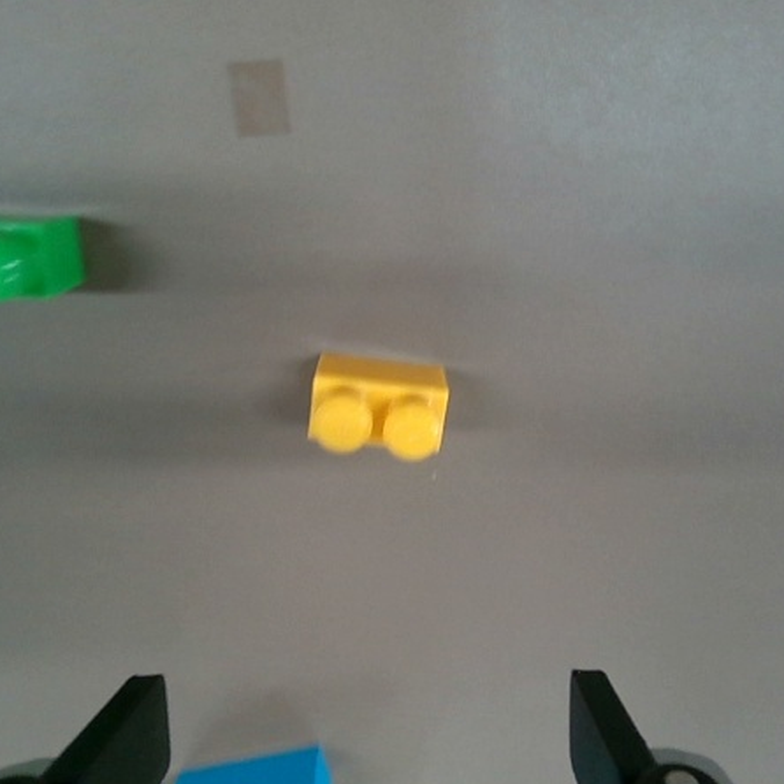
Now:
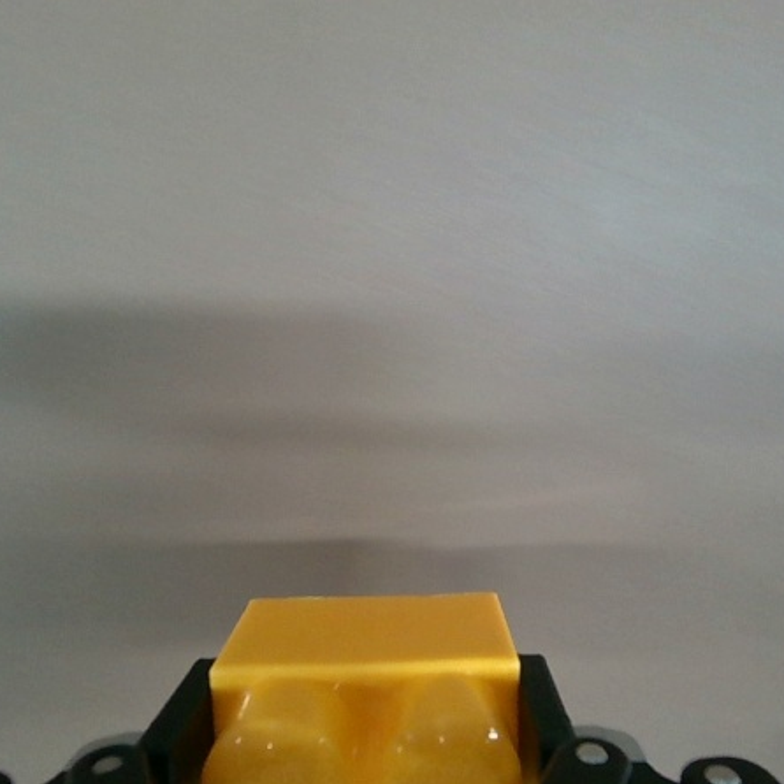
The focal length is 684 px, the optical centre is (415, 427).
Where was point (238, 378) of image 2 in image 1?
[612, 344]
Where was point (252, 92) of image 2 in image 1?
[643, 171]
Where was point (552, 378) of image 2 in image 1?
out of view
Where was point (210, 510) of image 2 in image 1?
[585, 424]
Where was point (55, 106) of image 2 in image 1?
[526, 185]
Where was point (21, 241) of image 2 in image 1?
[496, 267]
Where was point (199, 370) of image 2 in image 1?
[590, 340]
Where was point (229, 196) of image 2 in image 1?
[621, 234]
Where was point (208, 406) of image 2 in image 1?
[592, 362]
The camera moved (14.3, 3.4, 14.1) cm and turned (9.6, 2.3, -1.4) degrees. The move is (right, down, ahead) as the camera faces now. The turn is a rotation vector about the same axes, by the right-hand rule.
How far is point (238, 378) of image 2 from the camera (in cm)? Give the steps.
In image 1: (612, 344)
Lens distortion: small
Without the rotation = (612, 344) rotated by (-9.6, -2.3, 1.4) degrees = (582, 464)
Shift in x = 582 - 238 = 344 px
Pixels from centre = 582 - 415 = 167 px
Depth = (focal length * move right - pixels from centre * move ahead) / shift = (684 * 14.3 - 167 * 14.1) / 344 = (9781.2 - 2354.7) / 344 = 7426.5 / 344 = 21.6 cm
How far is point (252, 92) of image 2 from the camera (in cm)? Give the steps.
In image 1: (643, 171)
Lens distortion: small
Without the rotation = (643, 171) rotated by (-9.6, -2.3, 1.4) degrees = (608, 302)
Shift in x = 608 - 252 = 356 px
Pixels from centre = 608 - 415 = 193 px
Depth = (focal length * move right - pixels from centre * move ahead) / shift = (684 * 14.3 - 193 * 14.1) / 356 = (9781.2 - 2721.3) / 356 = 7059.9 / 356 = 19.8 cm
